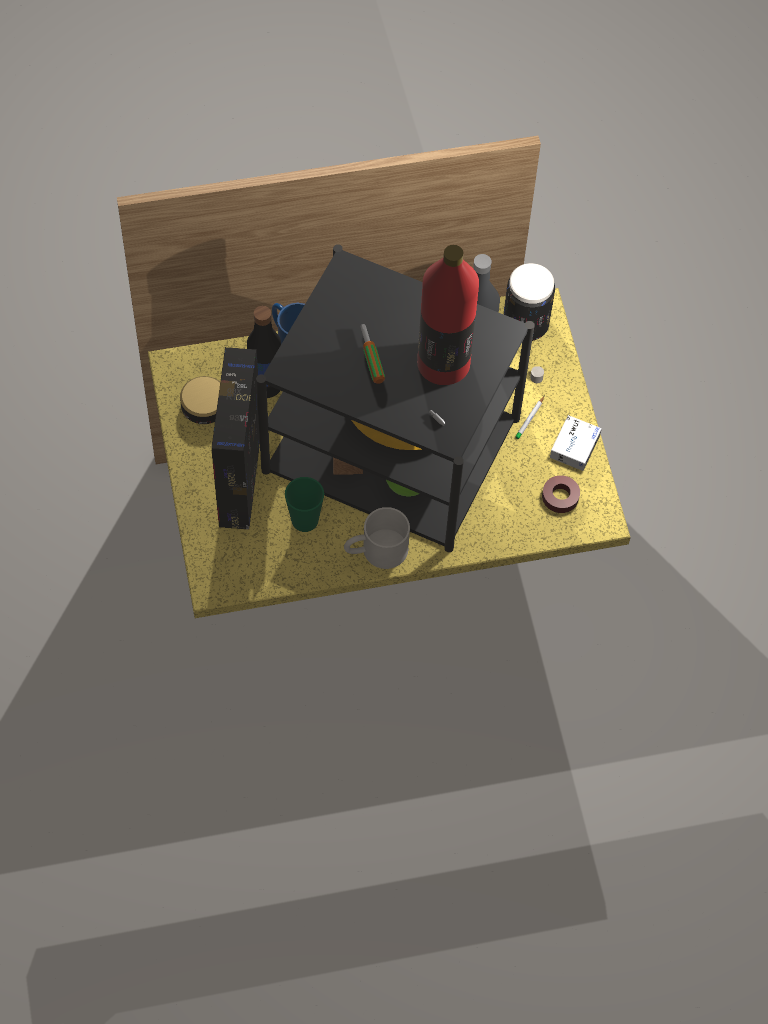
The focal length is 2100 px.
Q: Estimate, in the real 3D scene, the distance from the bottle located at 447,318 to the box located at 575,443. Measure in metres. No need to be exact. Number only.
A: 0.5
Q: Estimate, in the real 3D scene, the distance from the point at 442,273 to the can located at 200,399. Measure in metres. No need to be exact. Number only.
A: 0.7
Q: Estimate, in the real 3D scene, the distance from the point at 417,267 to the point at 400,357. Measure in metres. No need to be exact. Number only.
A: 0.8
